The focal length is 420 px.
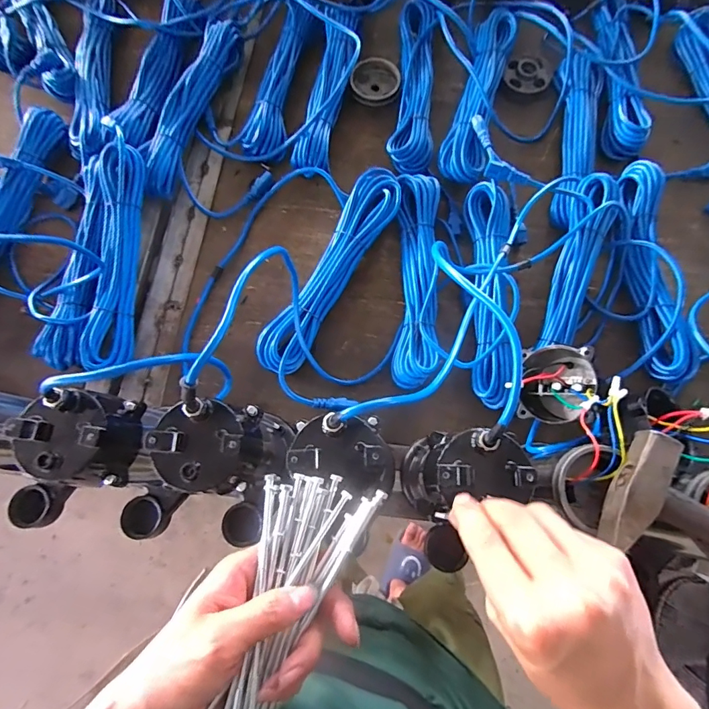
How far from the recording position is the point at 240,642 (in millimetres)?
247

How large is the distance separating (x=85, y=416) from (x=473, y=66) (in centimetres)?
81.8

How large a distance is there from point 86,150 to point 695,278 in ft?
3.361

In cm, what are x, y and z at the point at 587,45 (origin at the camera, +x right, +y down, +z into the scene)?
(41.4, -54.7, 75.6)

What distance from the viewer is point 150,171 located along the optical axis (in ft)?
2.246

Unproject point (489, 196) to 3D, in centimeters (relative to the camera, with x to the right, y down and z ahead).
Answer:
(21.3, -24.7, 66.7)

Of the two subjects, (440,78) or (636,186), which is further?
(440,78)

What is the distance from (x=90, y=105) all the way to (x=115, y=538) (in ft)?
4.084

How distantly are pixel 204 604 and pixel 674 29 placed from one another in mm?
1144

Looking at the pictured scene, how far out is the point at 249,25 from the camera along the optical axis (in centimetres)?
84.2

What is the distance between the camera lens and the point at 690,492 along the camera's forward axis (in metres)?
0.414

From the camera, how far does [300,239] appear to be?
71.2 cm

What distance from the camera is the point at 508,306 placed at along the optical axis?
23.79 inches

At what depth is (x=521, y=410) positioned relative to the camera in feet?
1.781

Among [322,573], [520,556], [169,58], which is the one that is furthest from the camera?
[169,58]

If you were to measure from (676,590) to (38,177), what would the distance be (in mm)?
1247

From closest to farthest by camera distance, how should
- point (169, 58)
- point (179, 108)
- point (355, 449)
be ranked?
point (355, 449)
point (179, 108)
point (169, 58)

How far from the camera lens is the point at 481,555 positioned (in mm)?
229

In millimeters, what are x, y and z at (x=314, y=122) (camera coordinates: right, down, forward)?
(-65, -386, 717)

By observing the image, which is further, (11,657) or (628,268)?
(11,657)

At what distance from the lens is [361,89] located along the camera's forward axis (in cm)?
78.1

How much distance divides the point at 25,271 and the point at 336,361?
0.539m

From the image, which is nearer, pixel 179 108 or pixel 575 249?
pixel 575 249
